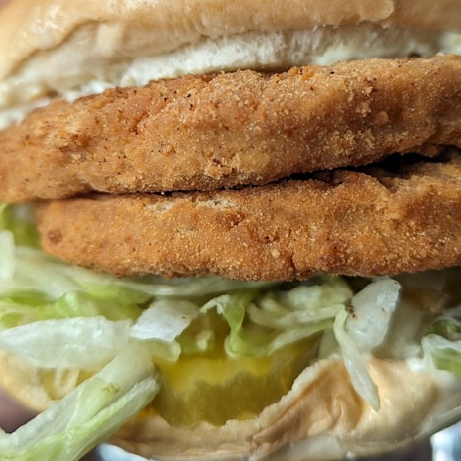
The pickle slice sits 6.0 in from the camera.
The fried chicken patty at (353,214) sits 5.6 in from the camera.
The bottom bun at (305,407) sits 6.0 in from the camera.
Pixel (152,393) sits 6.0 in from the camera.
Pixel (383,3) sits 5.6 in from the camera.
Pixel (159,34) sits 5.6 in from the camera.
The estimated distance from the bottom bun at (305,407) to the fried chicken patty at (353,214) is 1.4 in.
